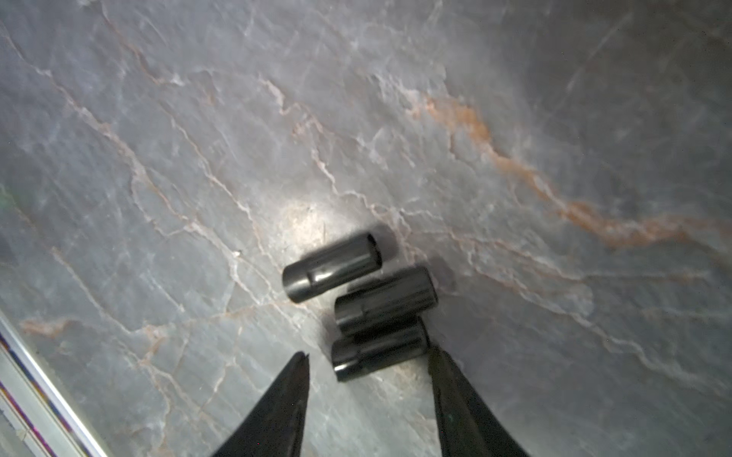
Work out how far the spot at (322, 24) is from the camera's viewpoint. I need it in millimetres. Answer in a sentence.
The depth is 87 mm.
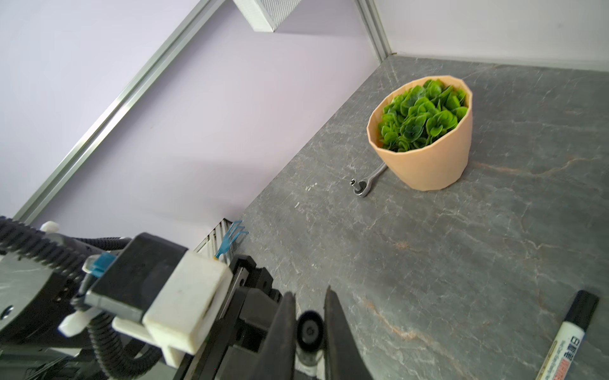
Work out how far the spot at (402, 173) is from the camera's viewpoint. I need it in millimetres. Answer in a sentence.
The depth is 331 mm.
